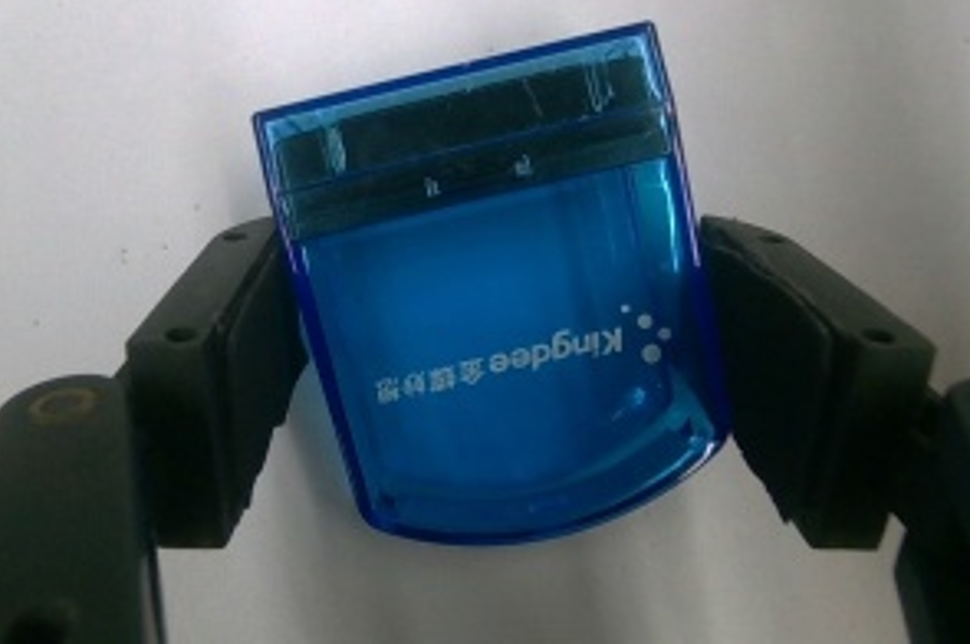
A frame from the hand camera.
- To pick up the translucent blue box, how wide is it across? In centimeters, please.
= 4.4
